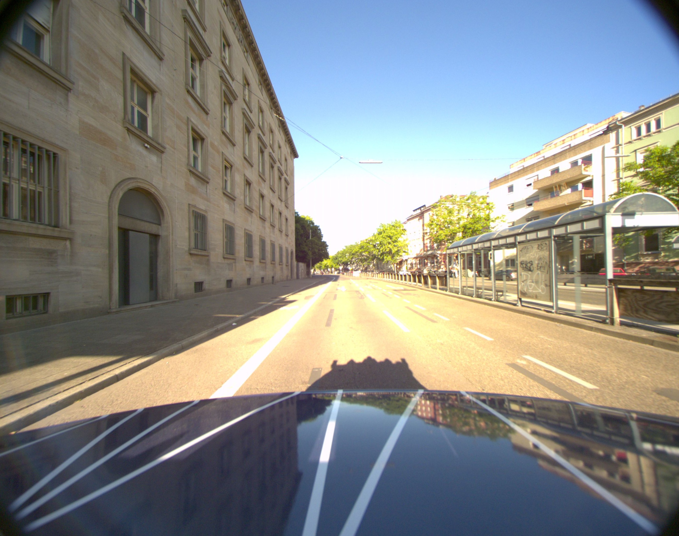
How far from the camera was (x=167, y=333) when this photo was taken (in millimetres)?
6273

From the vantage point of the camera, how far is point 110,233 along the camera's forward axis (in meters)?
7.59

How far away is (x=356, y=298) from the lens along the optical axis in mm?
13643

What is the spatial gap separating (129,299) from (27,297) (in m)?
2.99

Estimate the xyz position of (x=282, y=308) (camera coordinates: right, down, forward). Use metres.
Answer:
(-2.65, 1.73, 10.80)

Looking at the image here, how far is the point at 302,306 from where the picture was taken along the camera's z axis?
37.1 ft

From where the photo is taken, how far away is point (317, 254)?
56.6 meters

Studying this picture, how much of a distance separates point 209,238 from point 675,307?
1641 centimetres

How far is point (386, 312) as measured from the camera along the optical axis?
30.3 ft

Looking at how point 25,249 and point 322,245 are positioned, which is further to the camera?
point 322,245

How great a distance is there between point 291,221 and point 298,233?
12731mm

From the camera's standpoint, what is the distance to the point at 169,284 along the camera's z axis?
1018 centimetres

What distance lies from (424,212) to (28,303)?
2412 inches

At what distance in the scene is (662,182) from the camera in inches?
666

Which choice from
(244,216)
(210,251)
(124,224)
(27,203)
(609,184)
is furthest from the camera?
(609,184)

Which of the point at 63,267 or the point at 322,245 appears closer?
the point at 63,267

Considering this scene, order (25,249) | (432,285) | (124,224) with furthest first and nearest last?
(432,285) > (124,224) > (25,249)

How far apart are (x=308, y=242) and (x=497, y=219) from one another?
119 ft

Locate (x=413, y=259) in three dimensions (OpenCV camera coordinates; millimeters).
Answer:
(19376, -3080, 63635)

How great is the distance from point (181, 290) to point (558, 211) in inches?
1568

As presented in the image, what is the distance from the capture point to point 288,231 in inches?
1299

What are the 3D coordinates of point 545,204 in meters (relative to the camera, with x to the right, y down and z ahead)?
(25.34, -8.20, 29.52)

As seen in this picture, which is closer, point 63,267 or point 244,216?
point 63,267
